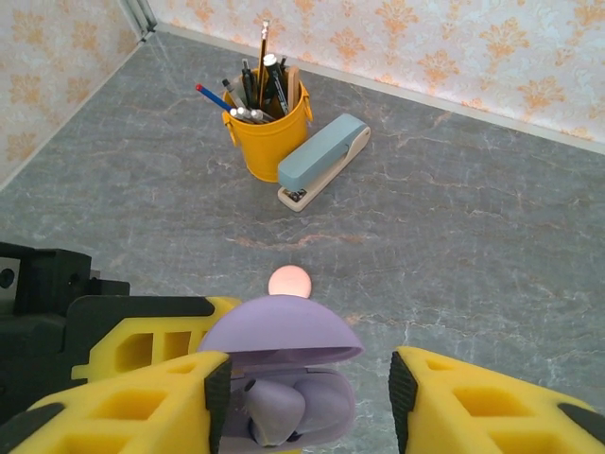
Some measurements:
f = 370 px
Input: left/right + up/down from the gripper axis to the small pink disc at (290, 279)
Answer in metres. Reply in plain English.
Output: Aligning the claw with the small pink disc at (290, 279) in the tool frame takes 0.018 metres left and 0.168 metres down.
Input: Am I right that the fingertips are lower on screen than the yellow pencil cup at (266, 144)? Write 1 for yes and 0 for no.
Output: 1.
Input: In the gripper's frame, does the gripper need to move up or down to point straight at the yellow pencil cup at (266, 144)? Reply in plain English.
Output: In the gripper frame, the vertical direction toward the yellow pencil cup at (266, 144) is down.
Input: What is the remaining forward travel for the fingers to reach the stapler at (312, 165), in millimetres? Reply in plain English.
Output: Ignoring sideways offset, the stapler at (312, 165) is ahead of the fingertips along the gripper's axis by 359 millimetres.
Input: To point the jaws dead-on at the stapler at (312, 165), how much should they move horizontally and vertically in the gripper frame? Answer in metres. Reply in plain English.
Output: The sideways and vertical offset from the gripper's axis to the stapler at (312, 165) is 0.007 metres right and 0.059 metres down.
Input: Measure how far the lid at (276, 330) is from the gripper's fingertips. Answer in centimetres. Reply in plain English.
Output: The Euclidean distance from the gripper fingertips to the lid at (276, 330) is 1.2 centimetres.
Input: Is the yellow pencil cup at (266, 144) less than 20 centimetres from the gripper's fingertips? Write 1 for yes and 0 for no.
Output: 0
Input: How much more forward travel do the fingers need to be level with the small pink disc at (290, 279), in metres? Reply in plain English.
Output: The gripper's remaining advance to be level with the small pink disc at (290, 279) is 0.282 metres.
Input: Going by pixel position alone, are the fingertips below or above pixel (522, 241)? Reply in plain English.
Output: In the image, the fingertips are below pixel (522, 241).
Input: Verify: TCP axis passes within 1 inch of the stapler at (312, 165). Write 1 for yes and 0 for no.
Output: 0
